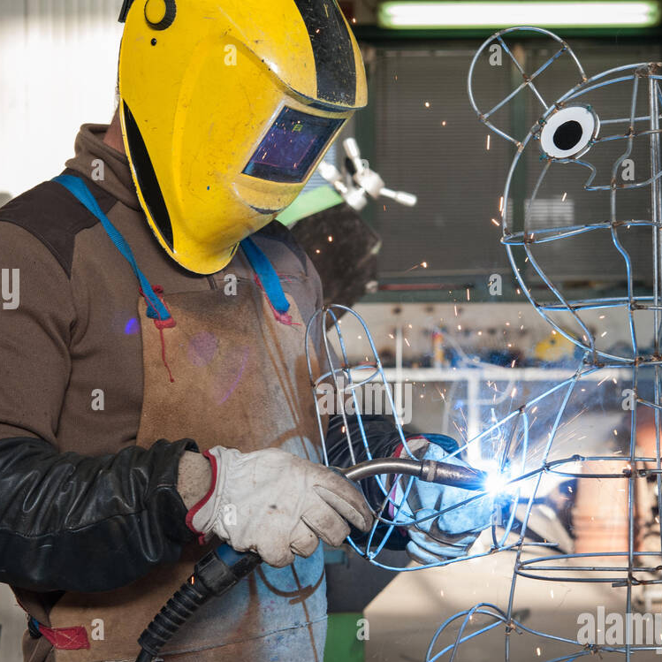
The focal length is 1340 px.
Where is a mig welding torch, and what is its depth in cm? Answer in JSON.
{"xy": [236, 571], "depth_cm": 152.1}
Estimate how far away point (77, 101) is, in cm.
257.9
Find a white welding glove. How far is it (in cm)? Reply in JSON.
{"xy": [278, 504], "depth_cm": 148.9}
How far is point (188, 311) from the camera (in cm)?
167.8
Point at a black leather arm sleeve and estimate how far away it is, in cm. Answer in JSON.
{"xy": [64, 513], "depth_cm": 147.7}
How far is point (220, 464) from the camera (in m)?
1.50
